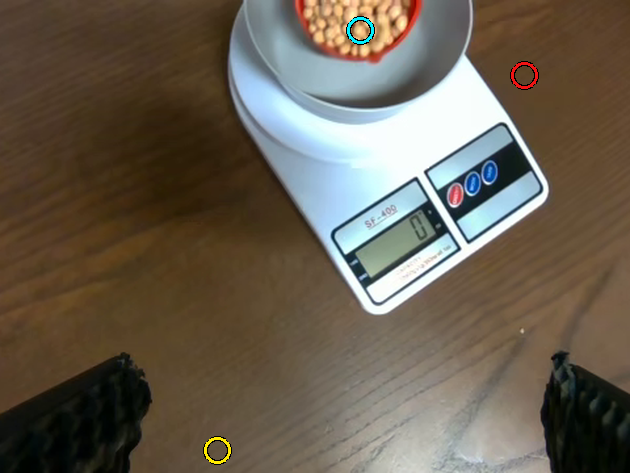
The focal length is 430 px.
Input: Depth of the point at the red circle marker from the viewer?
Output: 30.7 cm
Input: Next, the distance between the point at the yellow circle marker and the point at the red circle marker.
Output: 33.3 cm
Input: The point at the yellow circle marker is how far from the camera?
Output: 26.3 cm
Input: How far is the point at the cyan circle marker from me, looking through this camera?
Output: 23.7 cm
